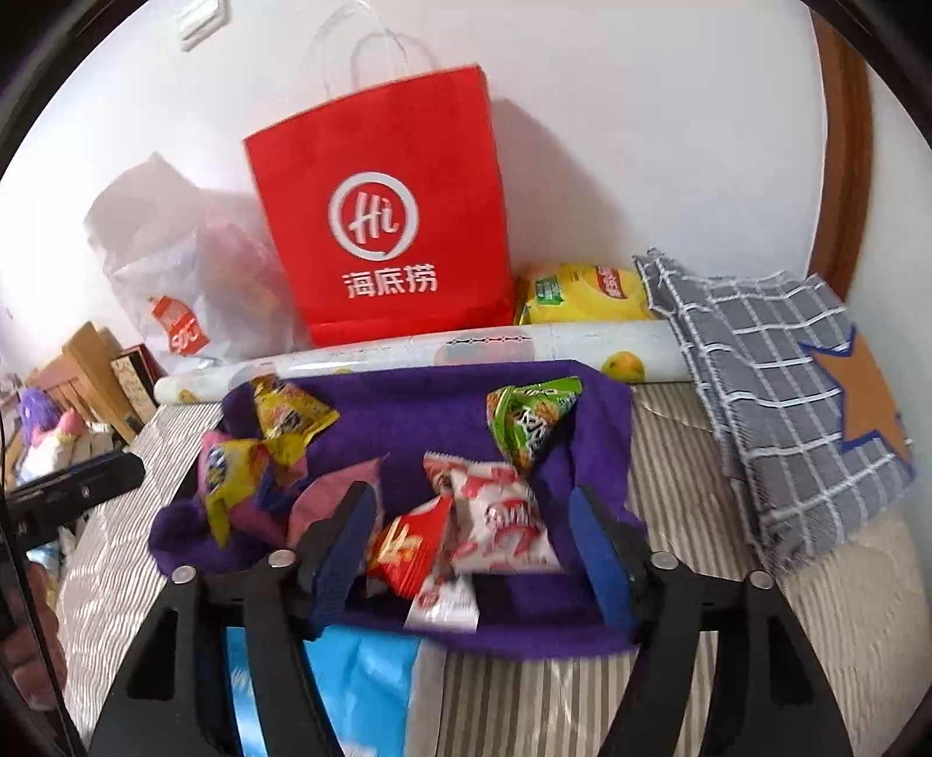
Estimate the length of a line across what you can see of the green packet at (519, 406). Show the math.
True span ≈ 4.5 cm
Opposite edges: (496, 390), (553, 429)
Apparent span = √((553 − 496)² + (429 − 390)²) = 69 px
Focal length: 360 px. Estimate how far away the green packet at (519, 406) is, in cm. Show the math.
Depth = focal length × true span / apparent span = 360 × 4.5 / 69 = 23.5 cm
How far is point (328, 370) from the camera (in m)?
0.309
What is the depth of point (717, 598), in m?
0.060
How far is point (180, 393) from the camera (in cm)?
34.4
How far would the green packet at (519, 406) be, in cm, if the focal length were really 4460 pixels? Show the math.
Depth = focal length × true span / apparent span = 4460 × 4.5 / 69 = 290.9 cm
